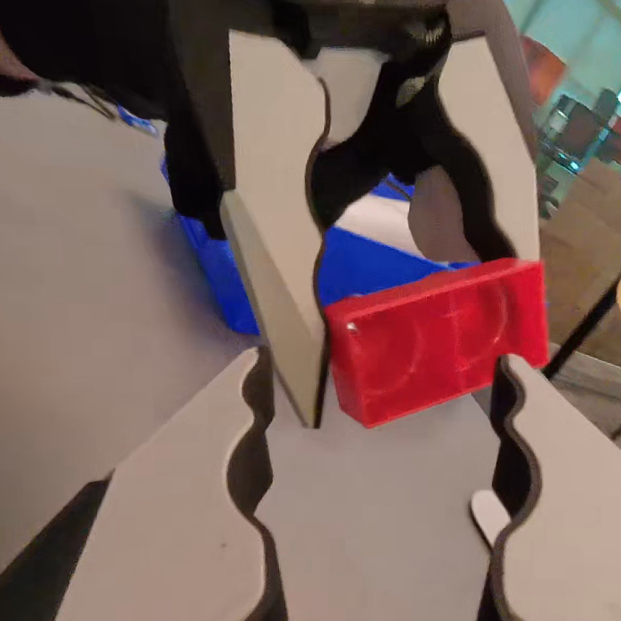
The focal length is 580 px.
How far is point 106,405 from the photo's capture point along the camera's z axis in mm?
312

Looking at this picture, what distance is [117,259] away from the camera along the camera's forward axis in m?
0.45

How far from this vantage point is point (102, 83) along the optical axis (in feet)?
0.85

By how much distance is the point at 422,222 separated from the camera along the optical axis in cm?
23.0
